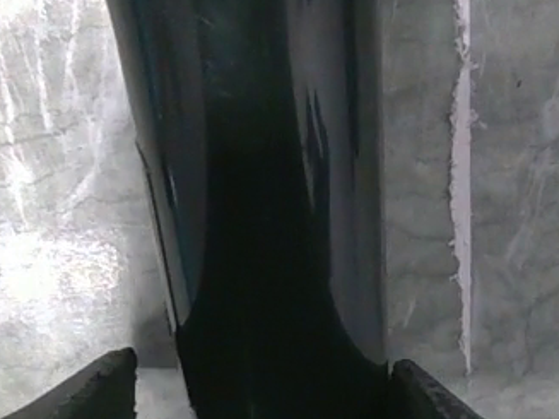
Q1. In three-dimensional space, how far apart are point (500, 31) and point (342, 91)?
(A) 43 mm
(B) 21 mm
A1. A

Q2. distance camera point (334, 11)
(A) 667 mm
(B) 97 mm
(C) 185 mm
(D) 351 mm
A2. B

Q3. How much distance separates the camera from point (88, 330)?
(A) 94 mm
(B) 246 mm
(C) 152 mm
(D) 58 mm
A3. C

Q4. Could you estimate how far point (342, 91) is from the camera?
(A) 48 mm
(B) 102 mm
A4. B

Q5. Looking at this photo, what's the depth of point (16, 185)?
(A) 142 mm
(B) 267 mm
A5. A

Q6. Is point (164, 373) at a shallower depth than point (448, 0)?
(A) Yes
(B) No
A6. B

Q7. Please tell me the depth of point (500, 31) as seen from the camera.
(A) 432 mm
(B) 236 mm
(C) 129 mm
A7. C

